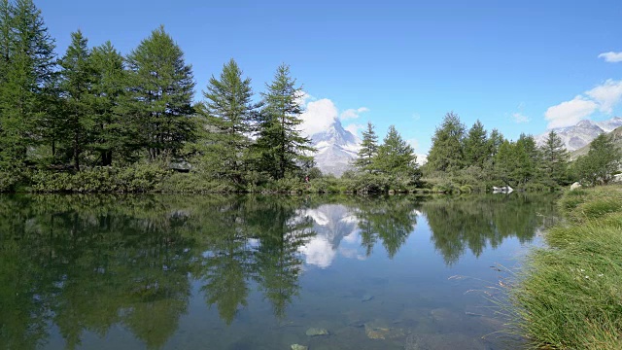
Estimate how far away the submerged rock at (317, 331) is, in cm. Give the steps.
Endpoints: (305, 332), (329, 332)
Physical size ≈ 27.3 cm
Size in the image = 329 - 305 = 24 px
Focal length ≈ 340 px
Distance = focal length × physical size / size in the image = 340 × 27.3 / 24 = 386.8 cm
